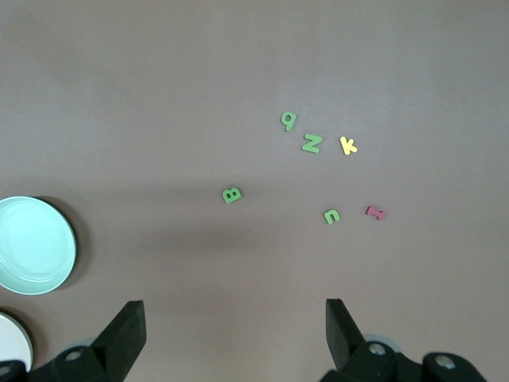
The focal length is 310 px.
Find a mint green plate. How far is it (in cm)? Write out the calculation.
Pixel: (37, 243)
Edges: (38, 199), (38, 294)
Size in the image = 294 - 199 = 95 px
Physical size ≈ 19.0 cm
Depth = focal length · physical size / size in the image = 310 · 19.0 / 95 = 62.0 cm
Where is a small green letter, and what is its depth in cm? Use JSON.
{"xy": [231, 194], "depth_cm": 58.5}
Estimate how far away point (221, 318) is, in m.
0.623
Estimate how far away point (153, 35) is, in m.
0.555
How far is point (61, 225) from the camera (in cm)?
60.4
